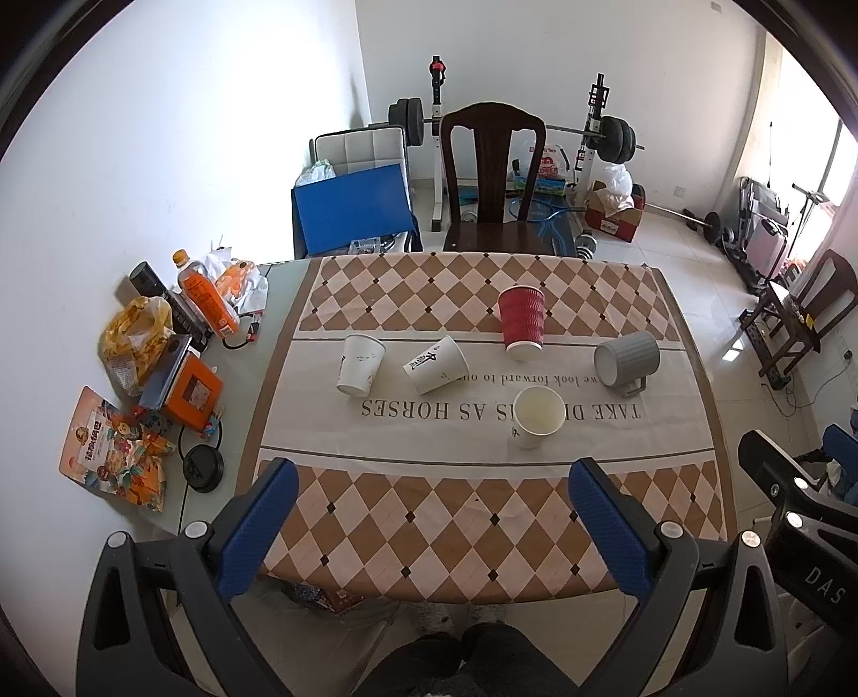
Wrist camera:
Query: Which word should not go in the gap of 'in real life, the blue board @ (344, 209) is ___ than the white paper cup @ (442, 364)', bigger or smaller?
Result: smaller
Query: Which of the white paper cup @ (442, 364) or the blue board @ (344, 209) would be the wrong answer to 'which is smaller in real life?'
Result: the blue board
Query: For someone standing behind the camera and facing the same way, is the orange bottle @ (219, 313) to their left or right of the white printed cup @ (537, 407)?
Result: left
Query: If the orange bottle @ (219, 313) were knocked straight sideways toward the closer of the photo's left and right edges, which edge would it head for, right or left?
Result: left
